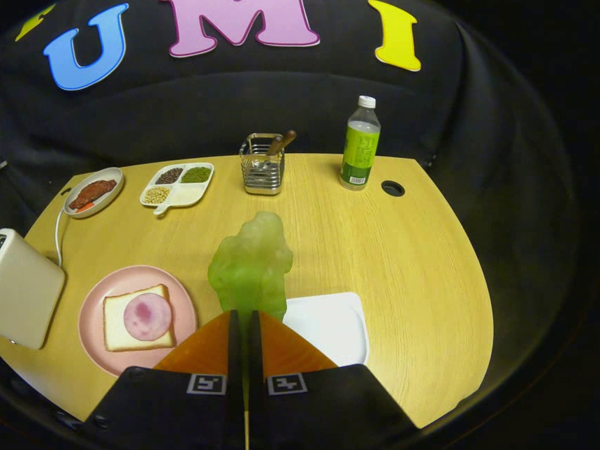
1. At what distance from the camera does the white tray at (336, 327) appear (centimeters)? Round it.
26
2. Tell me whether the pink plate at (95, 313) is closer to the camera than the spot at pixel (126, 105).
yes
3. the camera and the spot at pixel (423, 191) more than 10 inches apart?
yes
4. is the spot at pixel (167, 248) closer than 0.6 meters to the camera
yes
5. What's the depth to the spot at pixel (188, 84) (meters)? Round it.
0.43
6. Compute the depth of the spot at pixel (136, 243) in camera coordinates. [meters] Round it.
0.35
